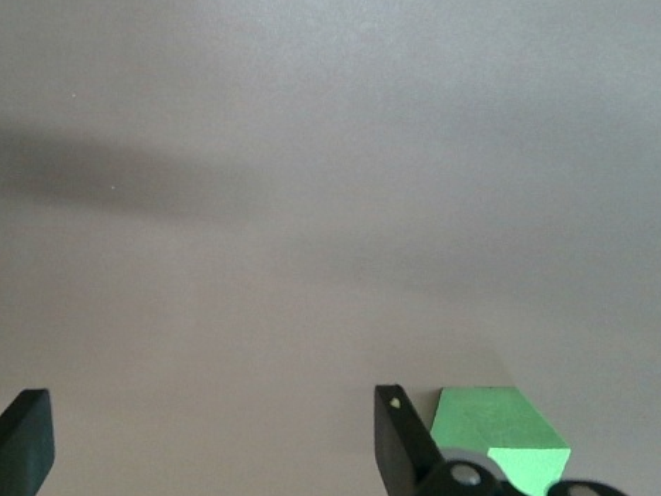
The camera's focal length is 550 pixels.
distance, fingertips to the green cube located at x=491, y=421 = 11.1 in
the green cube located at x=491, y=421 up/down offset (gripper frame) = 4.6 in down
